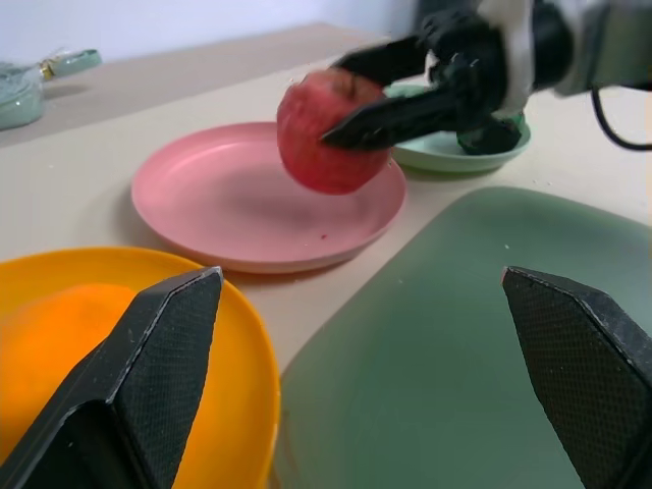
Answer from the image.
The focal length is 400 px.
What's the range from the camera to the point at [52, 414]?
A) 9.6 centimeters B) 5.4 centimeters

B

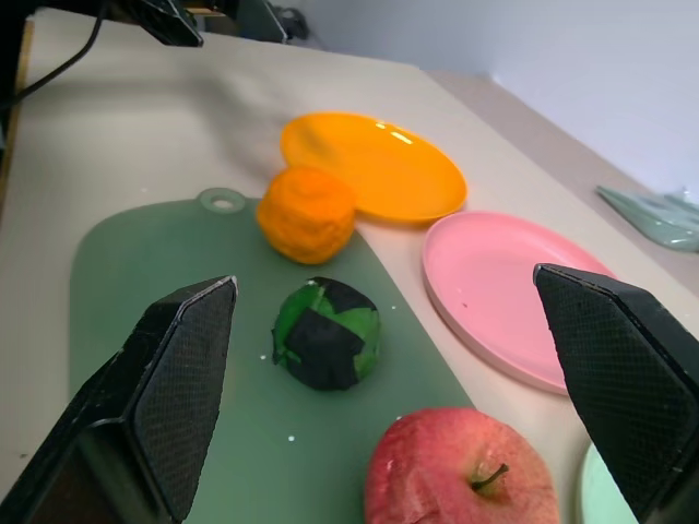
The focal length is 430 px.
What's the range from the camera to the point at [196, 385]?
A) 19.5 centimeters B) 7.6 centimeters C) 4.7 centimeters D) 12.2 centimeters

B

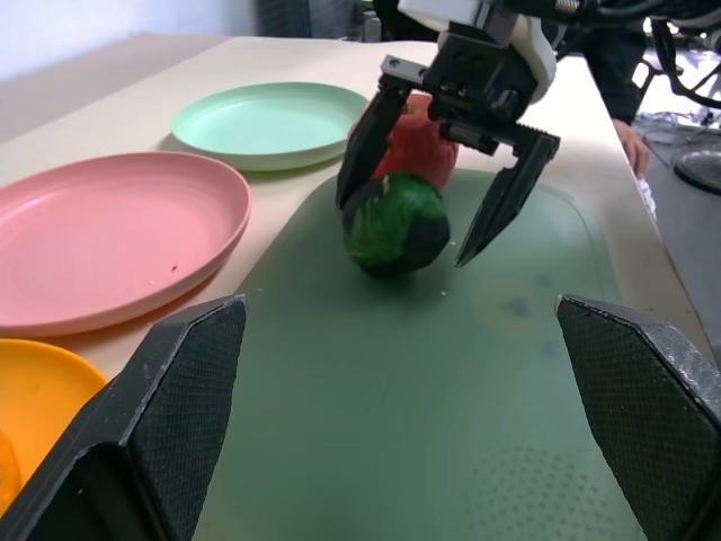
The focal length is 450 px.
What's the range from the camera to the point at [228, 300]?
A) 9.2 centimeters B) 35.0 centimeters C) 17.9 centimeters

A

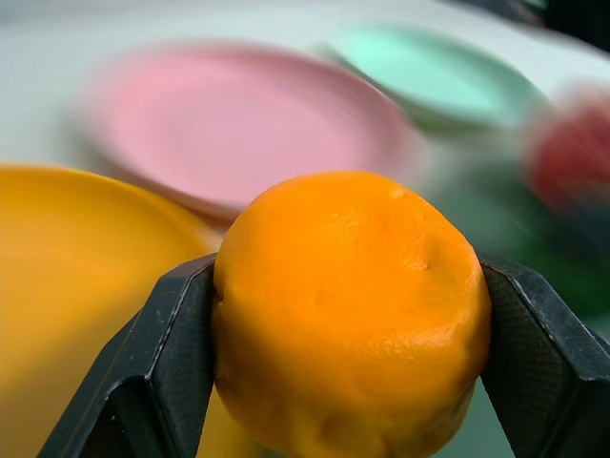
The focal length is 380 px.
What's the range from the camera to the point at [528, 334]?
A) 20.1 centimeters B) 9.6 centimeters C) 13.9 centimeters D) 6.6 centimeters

D

